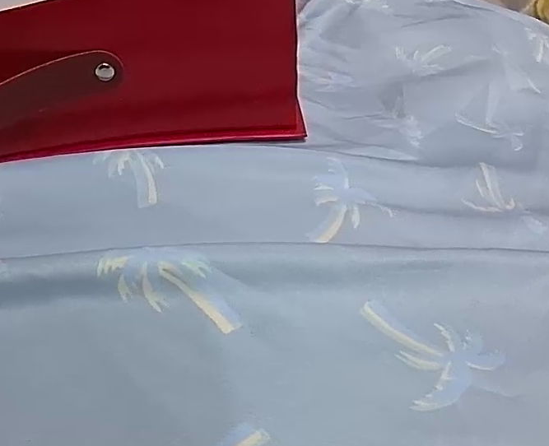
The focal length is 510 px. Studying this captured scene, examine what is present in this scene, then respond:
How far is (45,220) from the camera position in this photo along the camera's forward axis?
8.55 inches

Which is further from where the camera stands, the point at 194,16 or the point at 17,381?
the point at 194,16

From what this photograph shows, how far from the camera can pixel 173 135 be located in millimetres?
269

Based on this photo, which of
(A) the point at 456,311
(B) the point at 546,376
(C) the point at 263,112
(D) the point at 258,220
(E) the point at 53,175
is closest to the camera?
(B) the point at 546,376

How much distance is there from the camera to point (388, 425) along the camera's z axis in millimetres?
138

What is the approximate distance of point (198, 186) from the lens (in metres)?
0.235

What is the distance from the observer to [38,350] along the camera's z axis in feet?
0.507

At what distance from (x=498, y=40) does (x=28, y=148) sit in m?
0.386

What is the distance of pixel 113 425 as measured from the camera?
13.3cm

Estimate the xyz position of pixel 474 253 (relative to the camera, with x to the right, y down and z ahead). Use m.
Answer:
(0.083, 0.008, 0.200)

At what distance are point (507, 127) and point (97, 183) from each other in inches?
10.45

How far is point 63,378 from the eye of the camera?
146 millimetres

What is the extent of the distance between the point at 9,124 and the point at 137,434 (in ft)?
0.592

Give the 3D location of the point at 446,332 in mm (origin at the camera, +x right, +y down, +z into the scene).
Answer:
(61, 34, 169)

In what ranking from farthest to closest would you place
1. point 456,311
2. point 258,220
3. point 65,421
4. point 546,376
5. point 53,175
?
point 53,175
point 258,220
point 456,311
point 546,376
point 65,421

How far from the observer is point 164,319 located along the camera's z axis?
16.8 centimetres

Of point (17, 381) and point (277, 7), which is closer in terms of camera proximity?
point (17, 381)

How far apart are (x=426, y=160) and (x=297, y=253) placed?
0.385ft

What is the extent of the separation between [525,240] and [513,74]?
225mm

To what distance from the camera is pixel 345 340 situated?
0.539 feet

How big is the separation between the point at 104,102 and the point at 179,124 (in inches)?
1.60

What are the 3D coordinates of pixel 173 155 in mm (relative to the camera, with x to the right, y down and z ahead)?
(-49, -35, 251)
